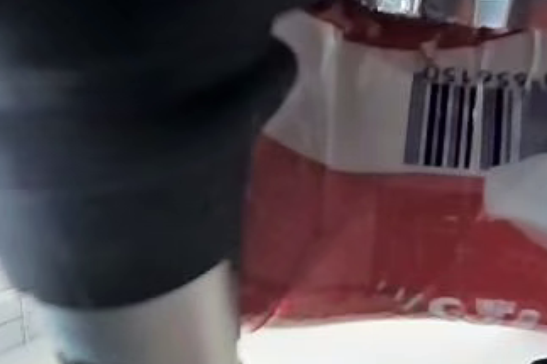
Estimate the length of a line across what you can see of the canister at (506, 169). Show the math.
Actual size: about 5.2 cm
Opposite edges: (495, 323), (516, 31)
Size in the image = sqrt((516 - 495)^2 + (323 - 31)^2) = 293 px
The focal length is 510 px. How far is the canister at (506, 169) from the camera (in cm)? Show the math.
Distance = focal length * actual size / size in the image = 510 * 5.2 / 293 = 9.1 cm
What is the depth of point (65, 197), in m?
0.06
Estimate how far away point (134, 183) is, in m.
0.06
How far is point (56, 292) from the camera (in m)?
0.06
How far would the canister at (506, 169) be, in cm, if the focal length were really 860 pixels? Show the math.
Distance = focal length * actual size / size in the image = 860 * 5.2 / 293 = 15.3 cm
